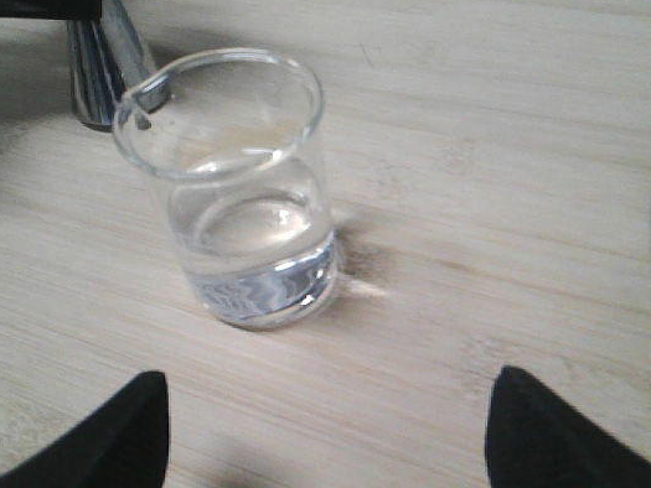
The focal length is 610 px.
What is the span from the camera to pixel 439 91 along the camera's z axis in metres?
0.239

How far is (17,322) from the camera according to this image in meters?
0.182

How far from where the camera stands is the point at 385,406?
0.152 metres

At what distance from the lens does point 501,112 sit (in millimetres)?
226

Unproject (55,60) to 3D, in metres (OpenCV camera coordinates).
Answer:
(-0.123, -0.084, 0.282)

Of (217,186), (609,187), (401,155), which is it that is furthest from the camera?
(401,155)

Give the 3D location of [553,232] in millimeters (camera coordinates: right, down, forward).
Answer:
(70, -4, 184)

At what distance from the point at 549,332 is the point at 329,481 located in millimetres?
70

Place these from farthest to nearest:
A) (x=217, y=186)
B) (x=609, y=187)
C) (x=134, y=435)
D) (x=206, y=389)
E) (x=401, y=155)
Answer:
(x=401, y=155) > (x=609, y=187) > (x=206, y=389) > (x=217, y=186) > (x=134, y=435)

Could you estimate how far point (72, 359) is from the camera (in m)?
0.171

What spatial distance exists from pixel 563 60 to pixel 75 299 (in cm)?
20.3

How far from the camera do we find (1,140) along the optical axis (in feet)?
0.800

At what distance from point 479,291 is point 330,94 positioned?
0.366ft

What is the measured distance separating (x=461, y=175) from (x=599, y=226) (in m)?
0.046

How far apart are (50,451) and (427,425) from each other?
0.294 ft

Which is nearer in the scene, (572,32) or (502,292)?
(502,292)

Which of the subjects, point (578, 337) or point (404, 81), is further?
point (404, 81)

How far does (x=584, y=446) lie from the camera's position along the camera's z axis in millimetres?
86

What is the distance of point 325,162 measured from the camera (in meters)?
0.217

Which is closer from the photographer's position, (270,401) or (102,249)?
(270,401)

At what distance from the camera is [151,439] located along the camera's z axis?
0.106 metres

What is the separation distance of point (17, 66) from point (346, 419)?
0.231 meters

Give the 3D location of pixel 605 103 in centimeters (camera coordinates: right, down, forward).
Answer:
(10.3, -5.2, 22.4)
